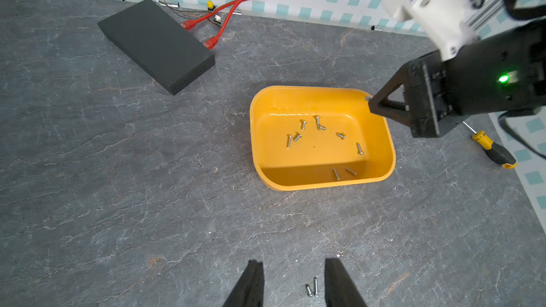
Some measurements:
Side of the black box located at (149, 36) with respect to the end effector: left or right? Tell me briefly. Should be left.
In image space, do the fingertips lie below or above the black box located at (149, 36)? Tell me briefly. In the picture, the fingertips are below the black box located at (149, 36).
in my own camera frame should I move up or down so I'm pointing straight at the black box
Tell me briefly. Should be up.
